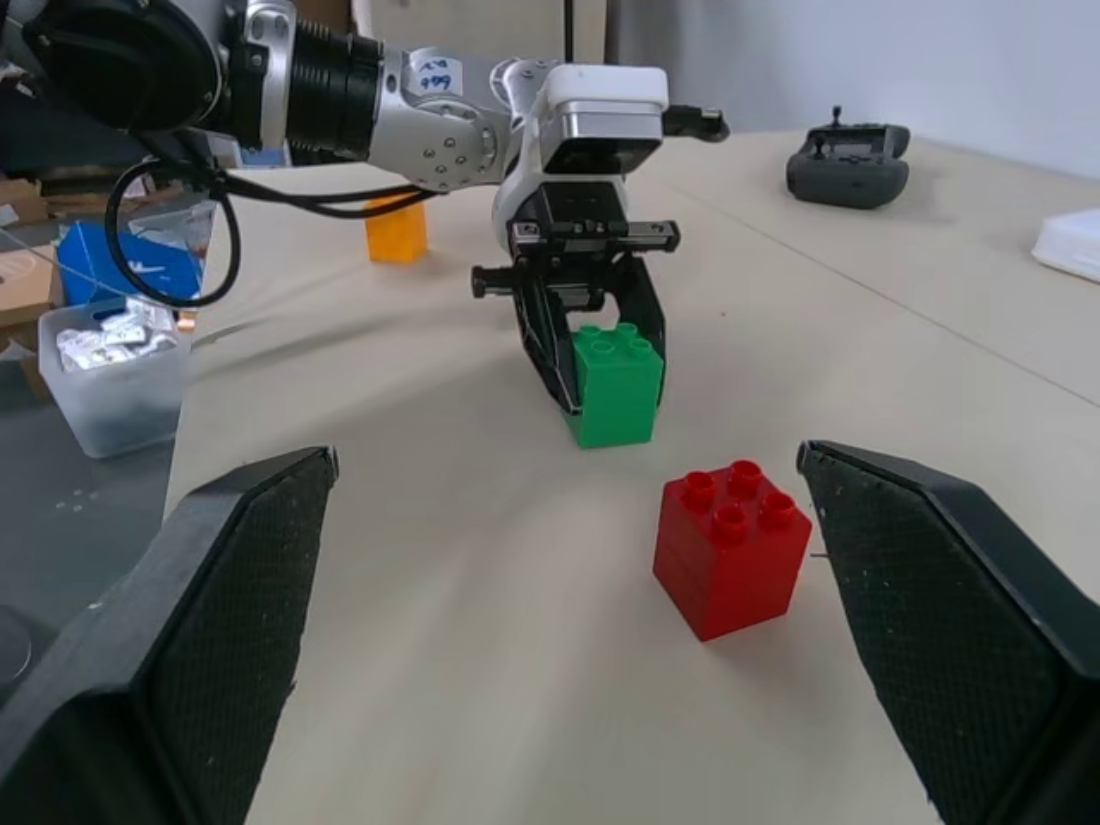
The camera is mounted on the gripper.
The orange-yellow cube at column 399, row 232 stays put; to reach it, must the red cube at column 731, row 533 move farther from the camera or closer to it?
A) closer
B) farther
B)
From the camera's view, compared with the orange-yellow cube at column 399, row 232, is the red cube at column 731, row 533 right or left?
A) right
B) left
A)
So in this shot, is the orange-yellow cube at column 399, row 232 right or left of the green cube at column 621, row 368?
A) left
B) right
A)
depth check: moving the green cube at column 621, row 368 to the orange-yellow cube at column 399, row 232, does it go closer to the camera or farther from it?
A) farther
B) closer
A)
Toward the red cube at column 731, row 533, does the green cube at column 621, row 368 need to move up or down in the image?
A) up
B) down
B)
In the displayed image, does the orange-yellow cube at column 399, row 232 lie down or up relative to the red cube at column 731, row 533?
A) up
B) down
A)
